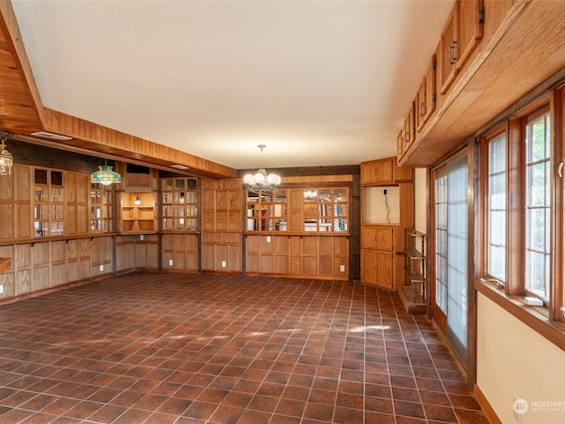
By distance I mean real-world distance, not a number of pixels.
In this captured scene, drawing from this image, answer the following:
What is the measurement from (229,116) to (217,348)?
2349 millimetres

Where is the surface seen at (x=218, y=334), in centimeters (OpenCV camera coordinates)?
(-73, 139, 387)

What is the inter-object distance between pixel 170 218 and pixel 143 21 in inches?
266

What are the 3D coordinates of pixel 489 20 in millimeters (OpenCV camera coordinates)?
(698, -647, 1194)

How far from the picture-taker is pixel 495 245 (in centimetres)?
253

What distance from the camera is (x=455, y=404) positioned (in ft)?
8.30

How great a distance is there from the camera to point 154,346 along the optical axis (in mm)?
3499

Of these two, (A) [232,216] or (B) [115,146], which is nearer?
(B) [115,146]

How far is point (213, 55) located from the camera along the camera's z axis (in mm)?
2113

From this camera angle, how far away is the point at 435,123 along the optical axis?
2295 millimetres

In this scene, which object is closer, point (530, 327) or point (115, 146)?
point (530, 327)

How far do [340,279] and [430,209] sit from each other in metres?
3.23

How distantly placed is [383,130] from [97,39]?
317 centimetres

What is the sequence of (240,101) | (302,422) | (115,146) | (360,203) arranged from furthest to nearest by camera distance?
(360,203) > (115,146) > (240,101) > (302,422)

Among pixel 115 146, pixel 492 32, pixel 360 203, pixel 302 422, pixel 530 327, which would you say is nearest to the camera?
pixel 492 32

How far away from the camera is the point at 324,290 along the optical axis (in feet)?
20.3

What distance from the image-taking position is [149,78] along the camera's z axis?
246cm

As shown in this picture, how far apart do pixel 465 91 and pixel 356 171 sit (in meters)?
5.47

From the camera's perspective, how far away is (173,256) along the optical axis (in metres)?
8.06

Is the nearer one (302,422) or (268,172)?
(302,422)

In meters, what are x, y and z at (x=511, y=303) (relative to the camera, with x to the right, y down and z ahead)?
(1.29, 0.51, 2.00)

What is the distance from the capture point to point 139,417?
90.2 inches

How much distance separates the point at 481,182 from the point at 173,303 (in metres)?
4.40
